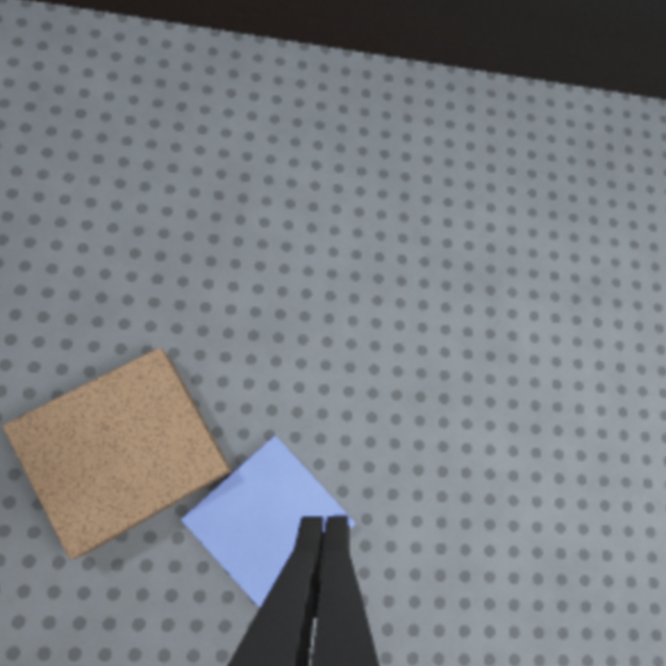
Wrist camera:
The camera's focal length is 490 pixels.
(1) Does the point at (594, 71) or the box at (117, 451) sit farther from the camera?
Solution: The point at (594, 71)
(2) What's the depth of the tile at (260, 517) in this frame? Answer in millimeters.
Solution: 369 millimeters
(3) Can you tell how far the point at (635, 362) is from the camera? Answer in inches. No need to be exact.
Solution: 17 inches
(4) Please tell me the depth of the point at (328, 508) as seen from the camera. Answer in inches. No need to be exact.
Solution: 15 inches
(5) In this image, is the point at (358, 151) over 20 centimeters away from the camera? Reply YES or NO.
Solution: YES
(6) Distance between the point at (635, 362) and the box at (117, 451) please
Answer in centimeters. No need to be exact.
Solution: 45 centimeters
